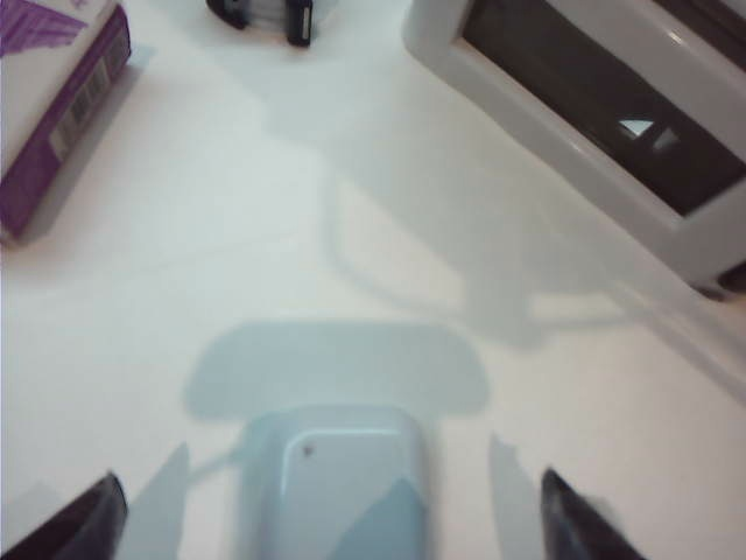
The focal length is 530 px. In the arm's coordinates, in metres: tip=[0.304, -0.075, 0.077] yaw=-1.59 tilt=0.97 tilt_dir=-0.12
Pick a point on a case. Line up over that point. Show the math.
Case: at (339, 478)
Going straight down, the gripper lands at: (319, 505)
Offset right in the image ≈ 0.004 m
Offset up in the image ≈ 0.006 m
Image right, in the arm's axes = (cos(yaw), sin(yaw)) = (cos(-1.59), sin(-1.59)) = (-0.019, -1.000)
Image up, in the arm's axes = (-sin(yaw), cos(yaw)) = (1.000, -0.019)
Move = offset right × image right + offset up × image up = 0.004 × (-0.019, -1.000) + 0.006 × (1.000, -0.019) = (0.006, -0.004) m
Goal = tip + move = (0.304, -0.075) + (0.006, -0.004) = (0.310, -0.079) m
Length of the move = √(0.006² + (-0.004)²) = 0.007 m
Lined up before the move (within 0.02 m)? 0.007 < 0.02, so yes
